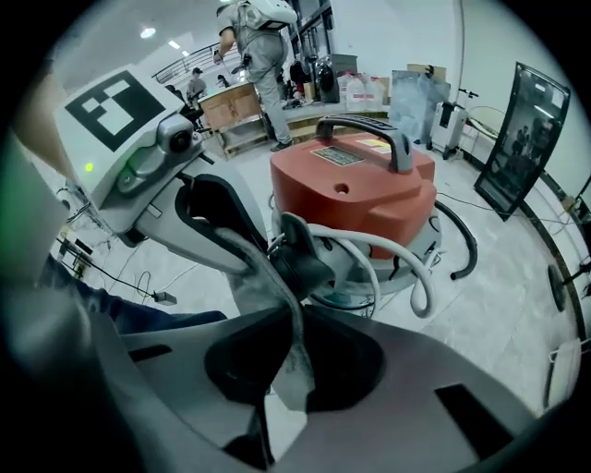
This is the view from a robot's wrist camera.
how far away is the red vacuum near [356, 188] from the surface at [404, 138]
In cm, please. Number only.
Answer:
8.3
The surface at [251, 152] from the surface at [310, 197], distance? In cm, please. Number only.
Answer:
172.7
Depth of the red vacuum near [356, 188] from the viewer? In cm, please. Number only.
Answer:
11.0
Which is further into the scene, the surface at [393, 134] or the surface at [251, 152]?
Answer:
surface at [251, 152]
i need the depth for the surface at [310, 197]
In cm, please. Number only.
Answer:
11.8
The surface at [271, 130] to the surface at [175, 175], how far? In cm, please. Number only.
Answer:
194.0
